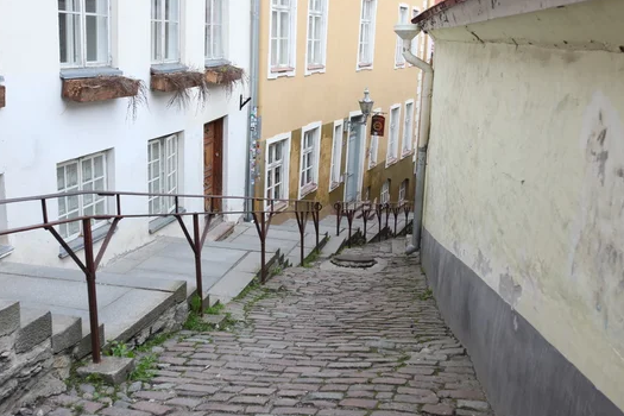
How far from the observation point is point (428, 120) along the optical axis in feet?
30.9

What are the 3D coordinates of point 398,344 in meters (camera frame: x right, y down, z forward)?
(0.67, 1.05, 5.62)

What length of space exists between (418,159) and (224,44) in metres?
3.56

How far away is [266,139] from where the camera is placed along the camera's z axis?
508 inches

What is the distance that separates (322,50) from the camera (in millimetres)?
15247

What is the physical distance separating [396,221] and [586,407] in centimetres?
1266

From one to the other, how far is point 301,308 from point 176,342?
82.7 inches

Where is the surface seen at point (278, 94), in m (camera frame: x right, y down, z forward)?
(-0.60, -2.06, 13.11)

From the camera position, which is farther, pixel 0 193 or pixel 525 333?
pixel 0 193

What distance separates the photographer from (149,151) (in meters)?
9.14

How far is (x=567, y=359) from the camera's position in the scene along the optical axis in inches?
124

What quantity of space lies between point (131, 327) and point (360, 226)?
10.2m

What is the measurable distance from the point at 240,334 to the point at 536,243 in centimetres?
290

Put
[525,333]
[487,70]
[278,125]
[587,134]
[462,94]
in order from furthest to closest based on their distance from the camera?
[278,125] > [462,94] > [487,70] > [525,333] > [587,134]

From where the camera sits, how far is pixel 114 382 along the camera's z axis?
423 cm

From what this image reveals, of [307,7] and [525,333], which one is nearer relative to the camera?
[525,333]

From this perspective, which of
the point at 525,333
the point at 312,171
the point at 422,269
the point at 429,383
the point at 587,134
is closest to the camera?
the point at 587,134

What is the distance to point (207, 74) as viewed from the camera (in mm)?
9962

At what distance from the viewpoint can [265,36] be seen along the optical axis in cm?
1213

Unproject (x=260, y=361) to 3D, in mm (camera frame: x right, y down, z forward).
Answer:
(-359, 1082, 5097)

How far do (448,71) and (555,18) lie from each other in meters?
4.30

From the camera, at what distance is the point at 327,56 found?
15.5 meters

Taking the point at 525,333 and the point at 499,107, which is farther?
the point at 499,107
